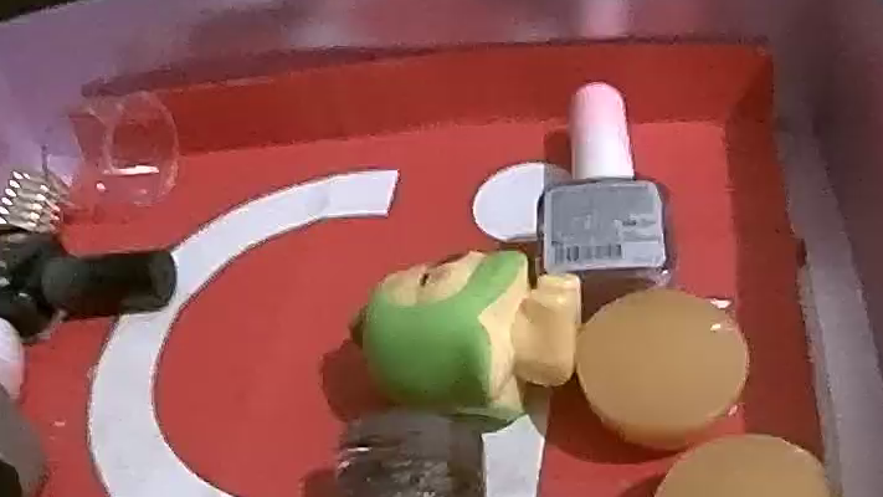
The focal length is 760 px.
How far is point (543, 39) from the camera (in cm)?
22.0
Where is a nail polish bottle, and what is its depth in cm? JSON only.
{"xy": [605, 223], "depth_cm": 17.8}
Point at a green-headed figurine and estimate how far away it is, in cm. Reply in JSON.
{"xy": [453, 334], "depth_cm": 15.2}
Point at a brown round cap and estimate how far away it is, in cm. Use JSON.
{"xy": [661, 357], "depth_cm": 15.3}
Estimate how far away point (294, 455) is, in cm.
18.3
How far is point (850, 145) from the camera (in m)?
0.177
